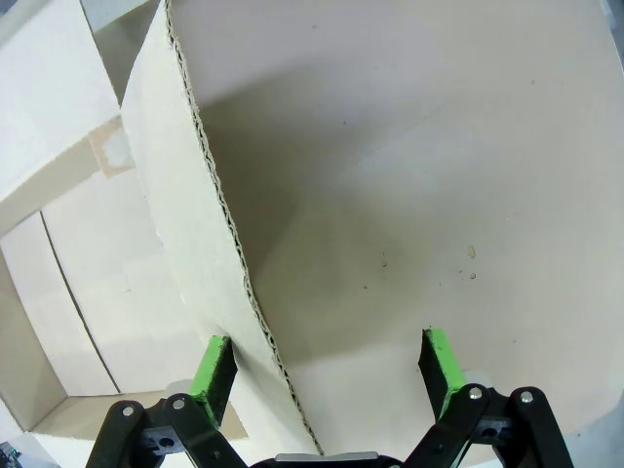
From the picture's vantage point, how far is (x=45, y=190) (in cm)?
26.3

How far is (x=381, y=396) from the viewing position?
32.2 cm

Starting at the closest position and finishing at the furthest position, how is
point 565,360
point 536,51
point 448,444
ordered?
point 448,444 → point 536,51 → point 565,360

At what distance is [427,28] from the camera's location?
0.240m

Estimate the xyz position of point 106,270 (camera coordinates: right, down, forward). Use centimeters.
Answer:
(-21.3, 2.9, 32.2)

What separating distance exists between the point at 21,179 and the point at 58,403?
345mm

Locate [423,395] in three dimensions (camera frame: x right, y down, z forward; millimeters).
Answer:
(111, 152, 317)

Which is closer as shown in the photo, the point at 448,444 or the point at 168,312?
the point at 448,444

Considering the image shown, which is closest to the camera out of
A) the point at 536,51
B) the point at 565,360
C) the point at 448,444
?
the point at 448,444

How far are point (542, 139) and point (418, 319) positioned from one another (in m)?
0.193

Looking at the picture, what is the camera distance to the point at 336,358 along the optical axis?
0.317m

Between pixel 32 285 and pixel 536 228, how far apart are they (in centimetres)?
56.1

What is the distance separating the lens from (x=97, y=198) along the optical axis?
12.01 inches

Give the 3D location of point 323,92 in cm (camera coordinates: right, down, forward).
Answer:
(0.9, -12.0, 26.4)

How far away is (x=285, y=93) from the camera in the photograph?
26.7 centimetres

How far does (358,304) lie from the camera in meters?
0.302

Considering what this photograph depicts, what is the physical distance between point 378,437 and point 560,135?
13.72 inches

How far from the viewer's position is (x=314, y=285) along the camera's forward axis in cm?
30.2

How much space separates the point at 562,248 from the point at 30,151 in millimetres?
448

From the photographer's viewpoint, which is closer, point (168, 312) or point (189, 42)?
point (189, 42)

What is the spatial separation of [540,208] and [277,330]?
0.859ft

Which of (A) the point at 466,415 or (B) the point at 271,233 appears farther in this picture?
(B) the point at 271,233

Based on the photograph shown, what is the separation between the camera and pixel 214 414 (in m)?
0.108
